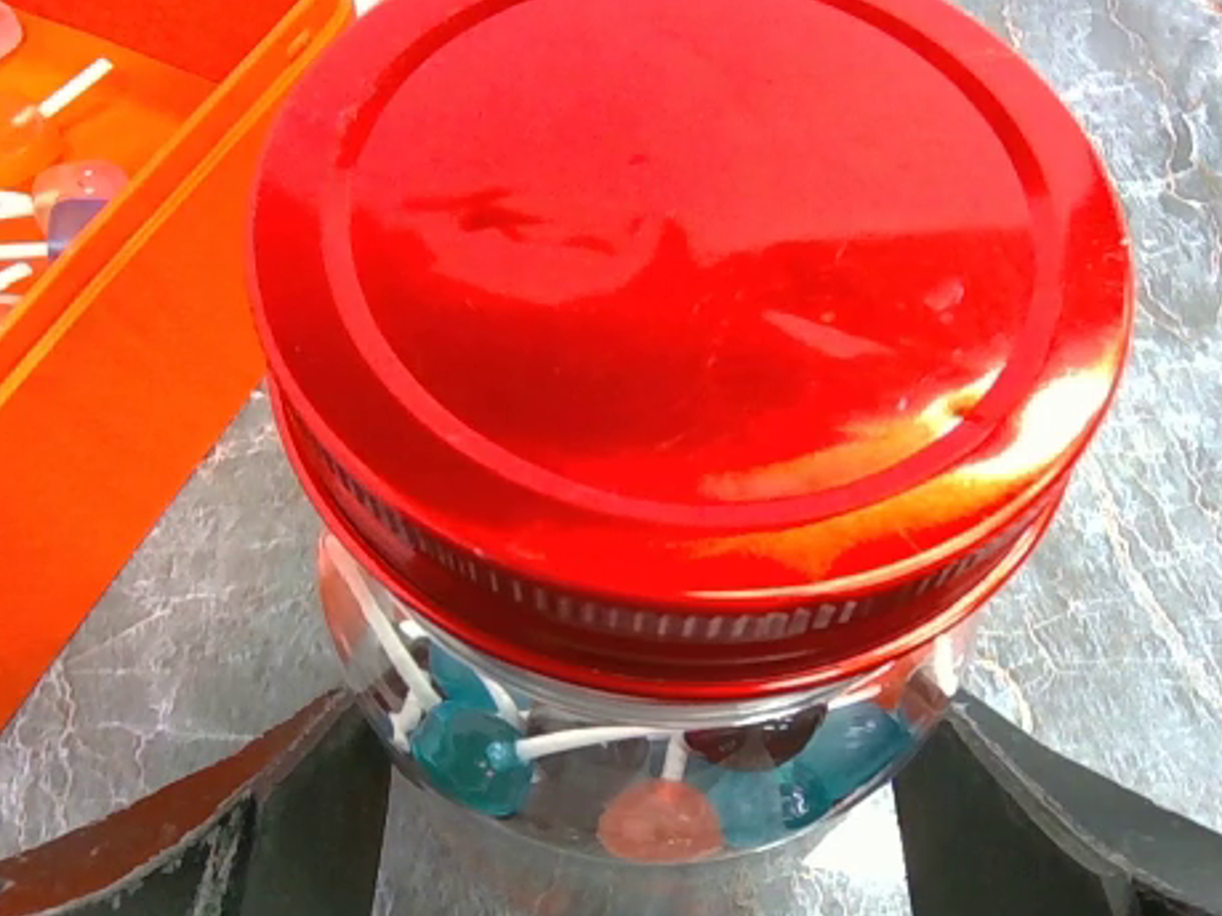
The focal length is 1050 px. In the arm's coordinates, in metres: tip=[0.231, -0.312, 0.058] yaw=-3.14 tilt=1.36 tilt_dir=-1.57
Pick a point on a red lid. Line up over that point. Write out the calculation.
Red lid: at (693, 267)
Spot straight below the gripper: (648, 693)
Gap right in the picture ≈ 0.002 m
Gap up in the picture ≈ -0.003 m
Picture right, in the arm's axes = (cos(yaw), sin(yaw)) = (cos(-3.14), sin(-3.14)) = (-1.000, -0.002)
Picture up, in the arm's axes = (-sin(yaw), cos(yaw)) = (0.002, -1.000)
Move = gap right × picture right + gap up × picture up = 0.002 × (-1.000, -0.002) + (-0.003) × (0.002, -1.000) = (-0.002, 0.003) m
New position = tip + move = (0.231, -0.312) + (-0.002, 0.003) = (0.229, -0.309) m
Length of the move = √((-0.002)² + 0.003²) = 0.004 m
Lined up before moving (within 0.02 m)? 0.004 < 0.02, so yes
